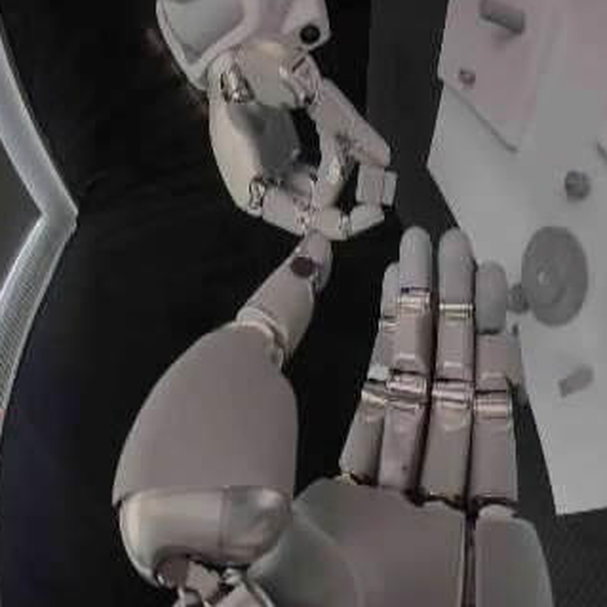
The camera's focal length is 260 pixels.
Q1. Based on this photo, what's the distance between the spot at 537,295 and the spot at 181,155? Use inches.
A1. 54.6 inches

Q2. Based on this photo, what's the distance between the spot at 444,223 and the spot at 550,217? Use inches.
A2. 7.5 inches

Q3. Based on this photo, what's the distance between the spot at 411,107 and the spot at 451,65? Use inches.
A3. 6.2 inches

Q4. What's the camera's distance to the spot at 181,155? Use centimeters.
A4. 113.6 centimeters

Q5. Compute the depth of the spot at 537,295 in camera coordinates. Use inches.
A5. 5.6 inches

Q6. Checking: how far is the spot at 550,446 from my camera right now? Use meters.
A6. 0.137 meters

